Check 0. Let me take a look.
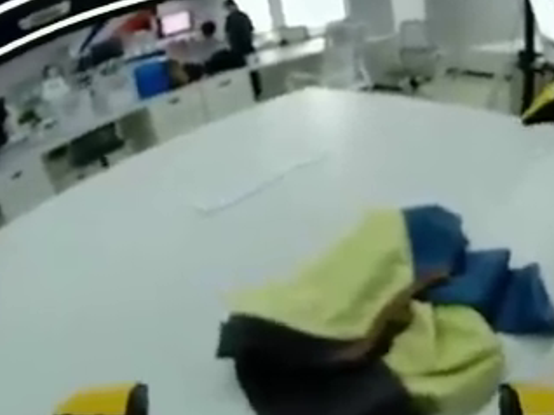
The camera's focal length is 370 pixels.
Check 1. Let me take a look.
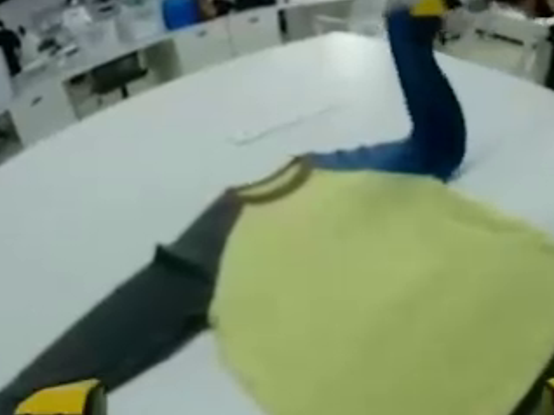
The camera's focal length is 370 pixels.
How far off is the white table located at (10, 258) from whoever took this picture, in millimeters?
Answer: 511 millimeters.
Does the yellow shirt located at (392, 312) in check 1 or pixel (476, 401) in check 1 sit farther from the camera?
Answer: The yellow shirt located at (392, 312) in check 1.
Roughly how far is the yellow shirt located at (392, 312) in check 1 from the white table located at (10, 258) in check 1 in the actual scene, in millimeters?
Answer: 605 millimeters.
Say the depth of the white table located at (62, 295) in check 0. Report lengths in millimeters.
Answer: 510 millimeters.
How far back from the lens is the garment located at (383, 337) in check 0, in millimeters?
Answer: 305 millimeters.
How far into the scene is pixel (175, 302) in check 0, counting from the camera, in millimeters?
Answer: 441 millimeters.
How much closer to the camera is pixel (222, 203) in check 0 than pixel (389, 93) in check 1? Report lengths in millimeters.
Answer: 108 millimeters.
